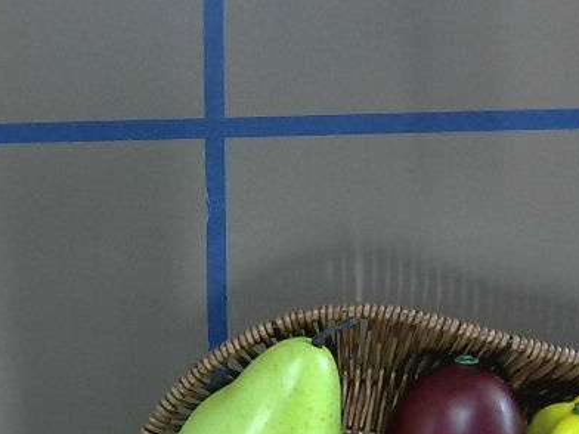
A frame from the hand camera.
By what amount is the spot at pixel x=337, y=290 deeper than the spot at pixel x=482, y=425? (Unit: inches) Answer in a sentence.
The camera's distance to the spot at pixel x=337, y=290 is greater than its distance to the spot at pixel x=482, y=425 by 2.4 in.
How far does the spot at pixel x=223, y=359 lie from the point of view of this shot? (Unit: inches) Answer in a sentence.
The spot at pixel x=223, y=359 is at a depth of 11.9 in.
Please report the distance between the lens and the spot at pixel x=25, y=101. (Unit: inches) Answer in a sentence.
As far as I can tell, the spot at pixel x=25, y=101 is 13.5 in from the camera.
